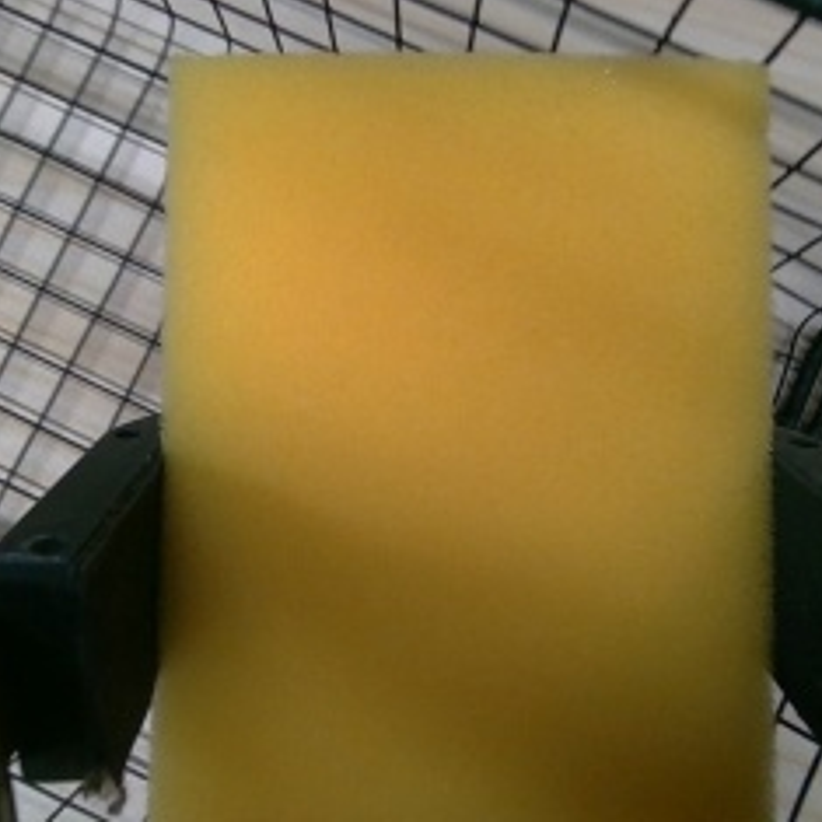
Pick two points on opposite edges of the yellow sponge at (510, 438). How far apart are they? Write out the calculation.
True span: about 6.5 cm
Edges: (166, 438), (767, 438)
Apparent span = 767 - 166 = 601 px
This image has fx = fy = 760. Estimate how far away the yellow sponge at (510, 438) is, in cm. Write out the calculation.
Distance from the camera = focal length * true span / apparent span = 760 * 6.5 / 601 = 8.2 cm
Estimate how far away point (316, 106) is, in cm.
8.0
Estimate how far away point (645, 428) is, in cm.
8.0
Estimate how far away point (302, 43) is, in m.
0.162
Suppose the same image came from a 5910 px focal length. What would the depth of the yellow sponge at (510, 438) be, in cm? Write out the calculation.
Distance from the camera = focal length * true span / apparent span = 5910 * 6.5 / 601 = 63.9 cm
